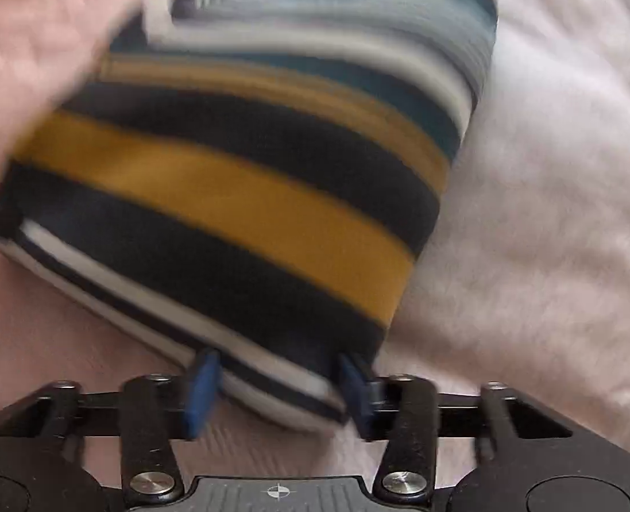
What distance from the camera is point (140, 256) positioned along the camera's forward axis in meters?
0.148

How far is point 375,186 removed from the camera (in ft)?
0.522

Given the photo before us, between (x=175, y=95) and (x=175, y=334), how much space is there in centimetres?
9.9

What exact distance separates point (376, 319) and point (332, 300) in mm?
20

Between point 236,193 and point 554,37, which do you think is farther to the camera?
point 554,37

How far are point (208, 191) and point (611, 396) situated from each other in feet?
0.672

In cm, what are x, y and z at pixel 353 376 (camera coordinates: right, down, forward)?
(1.0, 3.1, 10.9)

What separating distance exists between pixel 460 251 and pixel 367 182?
0.063 metres

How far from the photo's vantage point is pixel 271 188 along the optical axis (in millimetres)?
150

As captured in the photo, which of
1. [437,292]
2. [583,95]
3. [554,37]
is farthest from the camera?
[554,37]

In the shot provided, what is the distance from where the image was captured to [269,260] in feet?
0.491

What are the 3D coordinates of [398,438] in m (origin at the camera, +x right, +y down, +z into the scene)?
(0.015, 0.033, 0.072)

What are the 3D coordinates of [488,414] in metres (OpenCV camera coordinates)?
(0.036, 0.032, 0.079)

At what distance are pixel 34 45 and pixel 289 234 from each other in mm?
374

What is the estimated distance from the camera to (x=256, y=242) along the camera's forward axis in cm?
14.9

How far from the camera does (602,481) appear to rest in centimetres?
5.2

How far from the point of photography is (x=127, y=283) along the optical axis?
0.494ft

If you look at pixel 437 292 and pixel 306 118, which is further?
pixel 437 292

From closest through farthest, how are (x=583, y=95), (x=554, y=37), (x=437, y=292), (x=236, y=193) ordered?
(x=236, y=193), (x=437, y=292), (x=583, y=95), (x=554, y=37)

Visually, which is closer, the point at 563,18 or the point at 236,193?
the point at 236,193

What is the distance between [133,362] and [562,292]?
204 mm

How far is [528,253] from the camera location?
0.190 metres

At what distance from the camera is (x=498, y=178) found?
20.2 cm
